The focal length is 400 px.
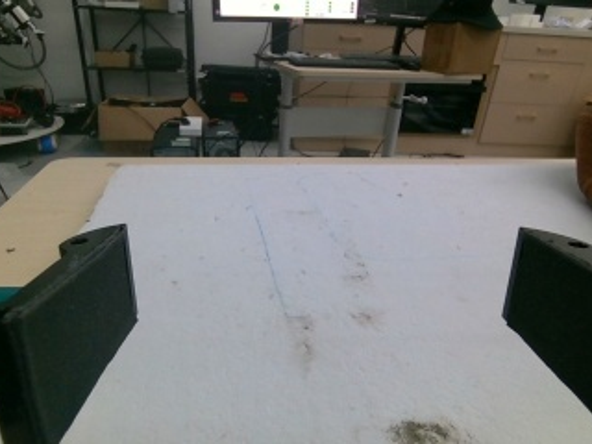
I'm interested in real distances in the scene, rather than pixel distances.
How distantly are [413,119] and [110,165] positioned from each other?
260.6 cm

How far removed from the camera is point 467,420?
185 mm

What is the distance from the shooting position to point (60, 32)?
267.9cm

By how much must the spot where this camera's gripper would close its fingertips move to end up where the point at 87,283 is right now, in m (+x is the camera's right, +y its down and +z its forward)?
(-0.043, 0.004, -0.043)

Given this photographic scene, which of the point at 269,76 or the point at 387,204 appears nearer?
the point at 387,204

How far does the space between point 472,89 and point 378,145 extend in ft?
2.712

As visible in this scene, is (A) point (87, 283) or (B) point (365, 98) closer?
(A) point (87, 283)

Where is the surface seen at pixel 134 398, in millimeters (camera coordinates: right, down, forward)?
(-74, 81, 180)

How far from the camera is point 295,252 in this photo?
312 millimetres

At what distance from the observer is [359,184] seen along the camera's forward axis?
1.527 ft

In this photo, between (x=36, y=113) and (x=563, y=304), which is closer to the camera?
(x=563, y=304)

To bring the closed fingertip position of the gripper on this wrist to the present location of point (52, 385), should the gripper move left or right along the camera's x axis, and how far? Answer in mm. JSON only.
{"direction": "left", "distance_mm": 42}

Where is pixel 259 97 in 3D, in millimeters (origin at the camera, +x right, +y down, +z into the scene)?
(-239, -817, 2622)

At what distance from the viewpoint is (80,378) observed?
6.7 centimetres

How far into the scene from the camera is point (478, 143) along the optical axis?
2.855 meters

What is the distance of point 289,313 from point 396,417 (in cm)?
8.6

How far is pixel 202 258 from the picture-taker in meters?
0.295

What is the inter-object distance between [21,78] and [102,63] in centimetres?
58.7

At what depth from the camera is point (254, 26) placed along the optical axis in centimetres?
292.6

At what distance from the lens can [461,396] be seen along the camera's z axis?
19.8cm

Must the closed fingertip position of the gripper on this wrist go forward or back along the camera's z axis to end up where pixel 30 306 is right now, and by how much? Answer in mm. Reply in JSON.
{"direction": "back", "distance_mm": 59}

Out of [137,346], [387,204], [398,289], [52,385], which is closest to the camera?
[52,385]

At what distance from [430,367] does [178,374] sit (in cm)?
13.0

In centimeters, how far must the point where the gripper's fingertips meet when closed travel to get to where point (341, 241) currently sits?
22.3

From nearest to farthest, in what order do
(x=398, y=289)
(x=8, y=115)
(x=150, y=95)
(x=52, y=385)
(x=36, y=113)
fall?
(x=52, y=385) → (x=398, y=289) → (x=8, y=115) → (x=36, y=113) → (x=150, y=95)

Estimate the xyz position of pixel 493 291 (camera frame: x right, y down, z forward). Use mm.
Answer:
(136, 48, 284)

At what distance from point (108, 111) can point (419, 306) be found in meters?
2.463
